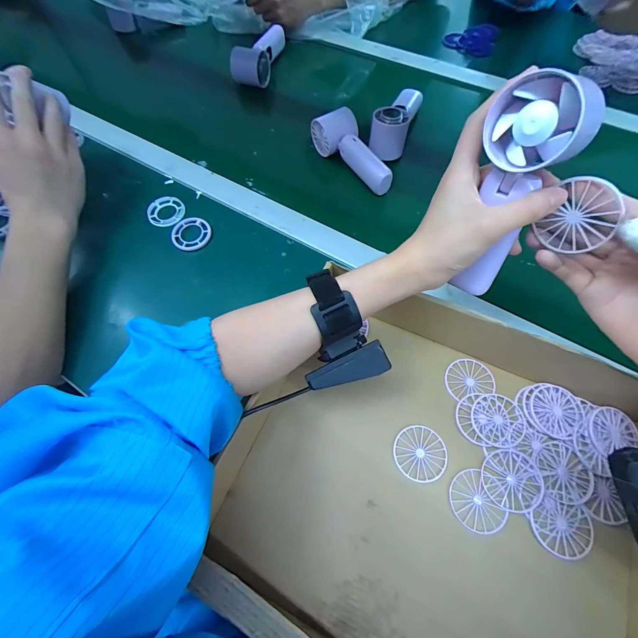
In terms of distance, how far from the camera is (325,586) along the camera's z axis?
0.273 metres

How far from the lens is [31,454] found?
6.84 inches

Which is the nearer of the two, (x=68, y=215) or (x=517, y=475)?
(x=517, y=475)

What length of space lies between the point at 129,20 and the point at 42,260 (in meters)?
0.716

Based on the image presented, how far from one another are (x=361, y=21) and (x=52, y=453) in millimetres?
810

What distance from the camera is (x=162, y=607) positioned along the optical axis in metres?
0.164

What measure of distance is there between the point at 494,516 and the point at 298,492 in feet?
0.583

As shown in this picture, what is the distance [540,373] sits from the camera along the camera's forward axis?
337 millimetres

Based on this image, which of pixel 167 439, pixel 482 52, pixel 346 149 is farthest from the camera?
pixel 482 52

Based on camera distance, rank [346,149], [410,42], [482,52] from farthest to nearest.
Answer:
[410,42]
[482,52]
[346,149]

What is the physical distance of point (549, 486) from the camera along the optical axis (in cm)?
29.2

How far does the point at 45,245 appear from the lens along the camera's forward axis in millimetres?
362

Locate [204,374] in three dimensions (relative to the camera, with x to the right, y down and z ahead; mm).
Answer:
(-77, 37, 214)

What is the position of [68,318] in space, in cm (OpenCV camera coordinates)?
(-30.0, 0.0, 38.2)

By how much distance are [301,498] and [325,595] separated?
75 millimetres

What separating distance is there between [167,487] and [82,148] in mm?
636

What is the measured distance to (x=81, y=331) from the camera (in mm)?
383

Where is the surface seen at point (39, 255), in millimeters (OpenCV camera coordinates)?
(-310, -70, 354)

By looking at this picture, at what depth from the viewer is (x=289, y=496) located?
30.2 cm

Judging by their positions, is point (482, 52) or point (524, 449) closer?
point (524, 449)

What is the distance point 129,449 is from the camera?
6.79 inches

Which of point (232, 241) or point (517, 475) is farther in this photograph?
point (232, 241)

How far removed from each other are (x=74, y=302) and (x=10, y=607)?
352mm
